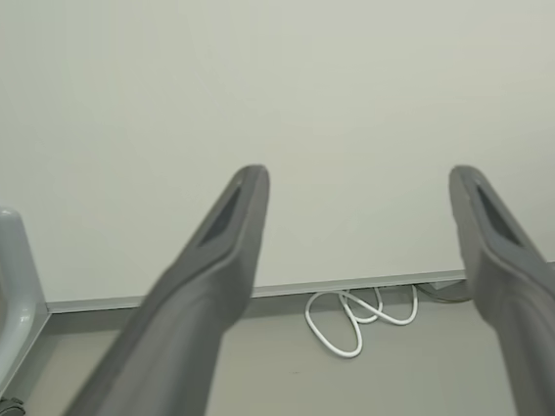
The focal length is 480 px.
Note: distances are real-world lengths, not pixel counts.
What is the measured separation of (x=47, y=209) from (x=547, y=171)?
0.755 meters

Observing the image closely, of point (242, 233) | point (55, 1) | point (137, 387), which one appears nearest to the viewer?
point (137, 387)

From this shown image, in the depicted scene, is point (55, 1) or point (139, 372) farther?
point (55, 1)

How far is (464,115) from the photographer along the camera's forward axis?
26.22 inches

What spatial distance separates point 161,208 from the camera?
74.3cm

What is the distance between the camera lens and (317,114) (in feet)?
2.190

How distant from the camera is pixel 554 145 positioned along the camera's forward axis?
692 millimetres

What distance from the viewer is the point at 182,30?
613 mm

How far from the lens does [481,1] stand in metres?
0.583

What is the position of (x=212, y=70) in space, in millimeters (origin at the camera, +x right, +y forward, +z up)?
(-83, 638, 180)

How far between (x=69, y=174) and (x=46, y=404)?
0.321m

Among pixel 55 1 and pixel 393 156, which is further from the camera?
pixel 393 156

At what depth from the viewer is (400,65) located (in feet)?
2.065

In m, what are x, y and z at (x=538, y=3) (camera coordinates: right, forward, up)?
(0.358, 0.581, 0.282)

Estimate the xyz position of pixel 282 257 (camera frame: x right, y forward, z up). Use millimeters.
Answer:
(11, 790, -78)

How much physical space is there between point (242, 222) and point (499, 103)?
0.675 metres

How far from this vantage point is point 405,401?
2.291ft

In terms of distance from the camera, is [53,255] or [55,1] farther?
[53,255]

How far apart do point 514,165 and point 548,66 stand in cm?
16.6

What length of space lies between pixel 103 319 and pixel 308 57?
57.4 centimetres

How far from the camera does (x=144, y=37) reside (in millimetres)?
618

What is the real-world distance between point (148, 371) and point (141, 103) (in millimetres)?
634

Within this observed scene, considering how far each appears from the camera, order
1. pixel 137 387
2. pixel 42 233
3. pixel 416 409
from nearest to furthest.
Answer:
pixel 137 387 < pixel 416 409 < pixel 42 233
